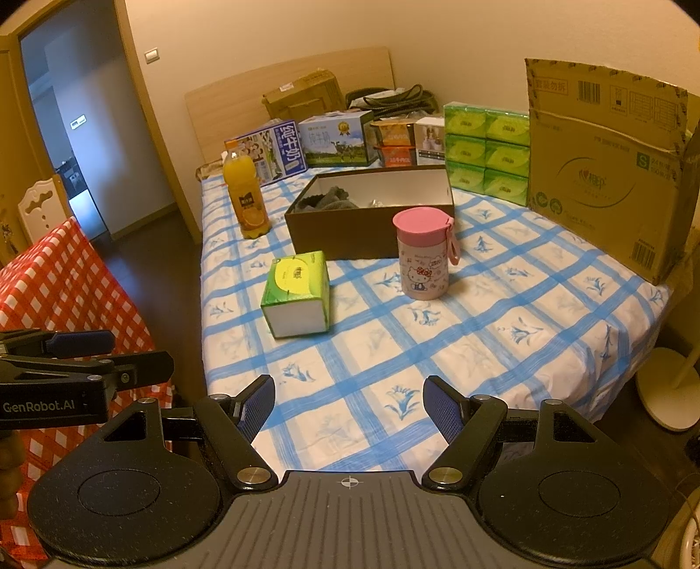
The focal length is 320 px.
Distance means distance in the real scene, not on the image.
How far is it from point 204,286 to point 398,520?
0.771 m

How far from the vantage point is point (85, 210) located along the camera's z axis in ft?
7.861

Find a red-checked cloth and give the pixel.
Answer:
(57, 280)

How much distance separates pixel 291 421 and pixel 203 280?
19.29 inches

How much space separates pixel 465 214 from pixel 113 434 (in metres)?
0.828

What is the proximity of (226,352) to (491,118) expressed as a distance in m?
0.828

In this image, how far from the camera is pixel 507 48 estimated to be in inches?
37.71

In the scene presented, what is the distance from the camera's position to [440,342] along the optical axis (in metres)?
0.482

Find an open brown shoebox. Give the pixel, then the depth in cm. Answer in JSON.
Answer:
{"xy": [372, 219], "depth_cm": 61.2}

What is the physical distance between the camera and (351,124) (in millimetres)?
1072

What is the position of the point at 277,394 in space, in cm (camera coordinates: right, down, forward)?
(-10.4, 13.4, 45.7)

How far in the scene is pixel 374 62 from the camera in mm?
1740

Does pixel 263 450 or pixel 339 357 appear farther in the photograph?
pixel 339 357

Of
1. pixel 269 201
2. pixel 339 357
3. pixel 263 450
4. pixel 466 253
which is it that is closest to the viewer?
pixel 263 450

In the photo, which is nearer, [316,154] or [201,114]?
[316,154]

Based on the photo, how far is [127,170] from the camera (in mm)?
2373

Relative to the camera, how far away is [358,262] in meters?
0.680

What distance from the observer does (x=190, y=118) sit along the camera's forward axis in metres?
1.573

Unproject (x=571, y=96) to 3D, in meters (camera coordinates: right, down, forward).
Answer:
(0.455, -0.420, 0.449)
